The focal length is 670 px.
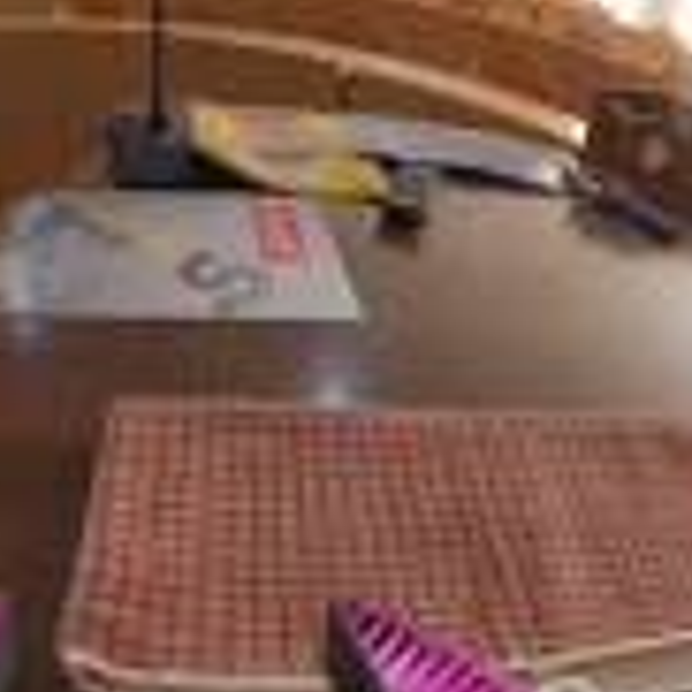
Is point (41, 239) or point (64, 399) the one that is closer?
point (64, 399)

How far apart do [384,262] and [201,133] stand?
0.259 meters

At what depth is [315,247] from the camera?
54.1 centimetres

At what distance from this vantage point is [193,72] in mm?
2190

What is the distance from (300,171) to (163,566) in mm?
498

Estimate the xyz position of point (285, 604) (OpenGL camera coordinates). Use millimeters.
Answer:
(-21, -105, -257)

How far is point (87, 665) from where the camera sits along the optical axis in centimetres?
20.6

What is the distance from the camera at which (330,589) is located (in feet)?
0.885

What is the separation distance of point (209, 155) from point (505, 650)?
53.1 centimetres

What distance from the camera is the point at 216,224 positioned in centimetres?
54.9

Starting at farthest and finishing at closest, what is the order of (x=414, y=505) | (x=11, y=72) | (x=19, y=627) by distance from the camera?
1. (x=11, y=72)
2. (x=414, y=505)
3. (x=19, y=627)

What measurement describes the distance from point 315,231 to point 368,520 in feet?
1.043

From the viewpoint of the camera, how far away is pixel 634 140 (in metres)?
0.836

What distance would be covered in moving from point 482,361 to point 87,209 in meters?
0.356

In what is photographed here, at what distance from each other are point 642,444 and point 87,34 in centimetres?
248.7

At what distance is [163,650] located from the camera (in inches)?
8.85

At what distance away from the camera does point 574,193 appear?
78.7 centimetres

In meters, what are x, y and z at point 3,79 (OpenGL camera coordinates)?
(-1.347, 1.124, -2.321)

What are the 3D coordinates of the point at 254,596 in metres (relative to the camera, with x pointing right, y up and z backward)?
(-0.034, -0.102, -0.257)

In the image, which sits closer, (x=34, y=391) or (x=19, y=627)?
(x=19, y=627)

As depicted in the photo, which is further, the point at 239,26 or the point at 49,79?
the point at 239,26

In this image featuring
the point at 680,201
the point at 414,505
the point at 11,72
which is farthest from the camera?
the point at 11,72

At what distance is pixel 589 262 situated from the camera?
625mm
